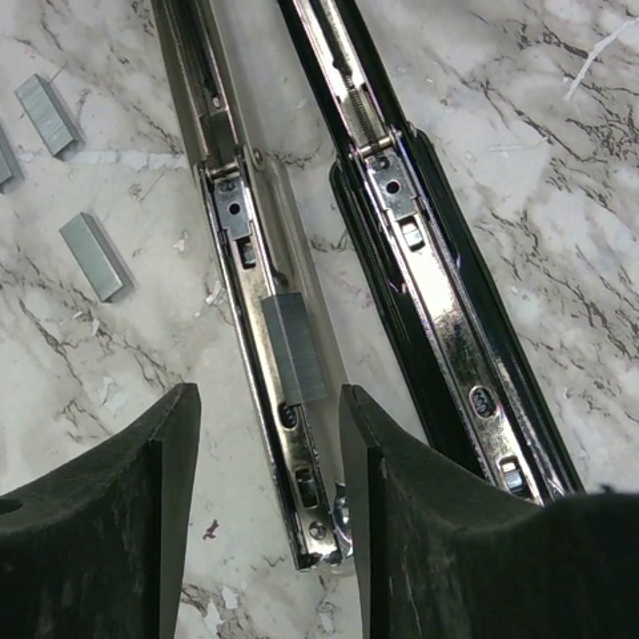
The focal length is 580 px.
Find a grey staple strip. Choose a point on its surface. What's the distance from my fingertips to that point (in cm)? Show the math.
Where the fingertips would meet: pixel (271, 396), depth ~ 14.9 cm
Grey staple strip: pixel (282, 306), depth ~ 19.1 cm
Ahead = object depth - fingertip depth = 19.1 - 14.9 = 4.2 cm
Right of the fingertips ~ 0.2 cm
Down from the fingertips ~ -2.4 cm
Straight-line distance = sqrt(ahead**2 + right**2 + down**2) = sqrt(4.2**2 + 0.2**2 + (-2.4)**2) = 4.8 cm
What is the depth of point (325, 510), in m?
0.190
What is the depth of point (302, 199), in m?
0.216
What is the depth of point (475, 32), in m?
0.201
